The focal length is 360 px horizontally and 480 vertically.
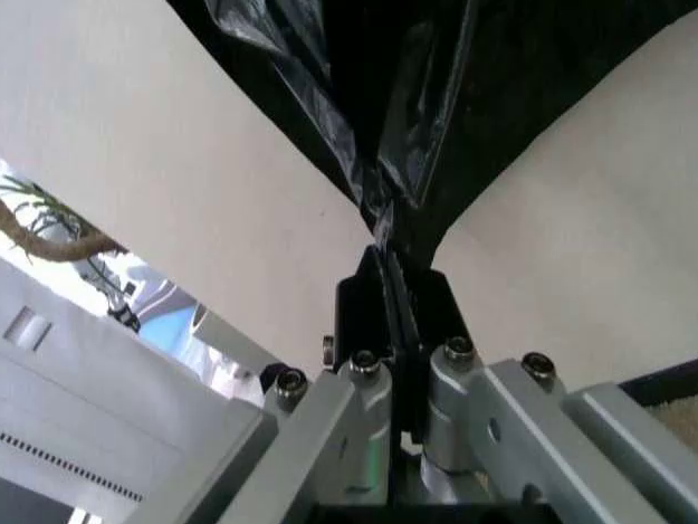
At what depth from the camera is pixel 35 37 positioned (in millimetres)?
364

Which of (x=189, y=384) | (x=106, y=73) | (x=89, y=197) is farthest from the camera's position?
(x=189, y=384)

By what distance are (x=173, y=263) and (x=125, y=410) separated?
62.3cm

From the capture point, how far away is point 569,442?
6.2 cm

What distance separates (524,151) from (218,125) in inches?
12.11

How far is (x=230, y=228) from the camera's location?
1.548ft

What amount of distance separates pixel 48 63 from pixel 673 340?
0.750 m

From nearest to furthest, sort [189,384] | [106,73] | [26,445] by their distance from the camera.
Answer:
[106,73]
[26,445]
[189,384]

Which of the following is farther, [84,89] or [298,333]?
[298,333]

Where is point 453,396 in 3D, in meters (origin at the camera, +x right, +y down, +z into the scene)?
(0.025, 0.024, 0.088)

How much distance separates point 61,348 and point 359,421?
1.124 metres

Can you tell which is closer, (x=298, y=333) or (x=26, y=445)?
(x=298, y=333)

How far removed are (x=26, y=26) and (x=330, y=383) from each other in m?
0.471

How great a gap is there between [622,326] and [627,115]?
227 millimetres

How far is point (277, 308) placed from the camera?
553 millimetres

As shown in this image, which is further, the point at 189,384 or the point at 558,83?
the point at 189,384

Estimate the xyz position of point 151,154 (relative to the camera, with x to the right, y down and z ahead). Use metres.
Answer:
(-0.236, -0.096, 0.425)

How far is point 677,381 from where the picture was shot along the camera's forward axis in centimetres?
47.2

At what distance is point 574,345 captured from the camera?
1.562 ft

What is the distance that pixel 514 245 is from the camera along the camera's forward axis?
40.0 centimetres

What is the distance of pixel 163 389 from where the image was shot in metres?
1.036

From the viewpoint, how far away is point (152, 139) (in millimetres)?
412

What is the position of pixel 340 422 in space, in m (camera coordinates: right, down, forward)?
(-0.002, 0.024, 0.072)
